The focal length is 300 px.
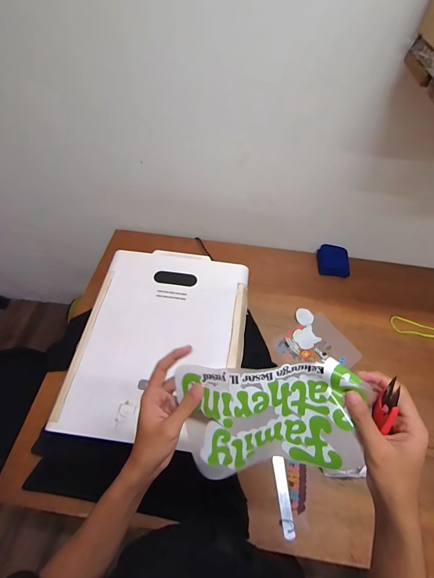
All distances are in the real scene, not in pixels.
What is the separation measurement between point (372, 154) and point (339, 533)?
1016mm

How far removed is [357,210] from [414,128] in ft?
0.92

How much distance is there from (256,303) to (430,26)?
0.75 metres

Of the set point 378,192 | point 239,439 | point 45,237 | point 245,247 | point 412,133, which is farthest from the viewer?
point 45,237

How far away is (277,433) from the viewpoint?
1.254ft

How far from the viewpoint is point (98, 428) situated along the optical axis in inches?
25.32

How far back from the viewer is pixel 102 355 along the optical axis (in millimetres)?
719

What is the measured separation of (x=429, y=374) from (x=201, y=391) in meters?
0.86

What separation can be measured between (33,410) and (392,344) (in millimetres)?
1066

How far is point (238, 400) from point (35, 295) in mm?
1831

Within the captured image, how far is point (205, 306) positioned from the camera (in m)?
0.81

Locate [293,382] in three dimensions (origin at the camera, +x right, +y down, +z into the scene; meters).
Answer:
(0.092, 0.113, 0.358)

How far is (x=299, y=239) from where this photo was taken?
45.99 inches

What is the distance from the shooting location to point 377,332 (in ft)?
3.14

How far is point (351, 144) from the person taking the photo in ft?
3.06

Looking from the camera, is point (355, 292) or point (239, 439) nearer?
point (239, 439)

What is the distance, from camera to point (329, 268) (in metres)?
1.10

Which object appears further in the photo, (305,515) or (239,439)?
(305,515)

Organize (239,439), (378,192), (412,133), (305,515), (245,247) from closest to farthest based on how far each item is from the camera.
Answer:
1. (239,439)
2. (305,515)
3. (412,133)
4. (378,192)
5. (245,247)

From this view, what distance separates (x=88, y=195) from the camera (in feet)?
5.62

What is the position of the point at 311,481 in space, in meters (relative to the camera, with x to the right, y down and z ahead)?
(0.236, 0.479, 0.741)

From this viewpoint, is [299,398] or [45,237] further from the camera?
[45,237]

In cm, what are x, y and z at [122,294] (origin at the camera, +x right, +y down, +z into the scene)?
(-25.6, 1.6, 80.5)
